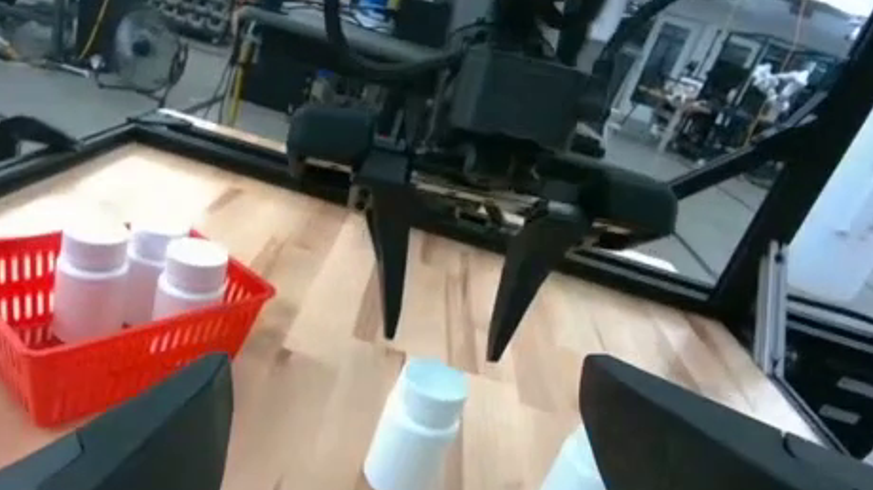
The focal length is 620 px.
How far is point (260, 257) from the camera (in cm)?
54.4
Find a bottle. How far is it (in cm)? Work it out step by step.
Location: (418, 422)
Opposite edges: (380, 419), (449, 444)
Span in the image = √((449 − 380)² + (444 − 419)²) = 73 px
True span ≈ 3.7 cm
Distance = focal length × true span ÷ span in the image = 620 × 3.7 ÷ 73 = 31.4 cm
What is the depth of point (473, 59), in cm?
24.6
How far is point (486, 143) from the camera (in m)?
0.275
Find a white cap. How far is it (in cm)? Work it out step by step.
Location: (194, 261)
Opposite edges: (166, 260), (224, 270)
Span in the image = √((224 − 166)² + (270 − 260)²) = 59 px
True span ≈ 3.3 cm
Distance = focal length × true span ÷ span in the image = 620 × 3.3 ÷ 59 = 34.7 cm
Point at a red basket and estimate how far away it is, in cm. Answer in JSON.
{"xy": [69, 380], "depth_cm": 29.6}
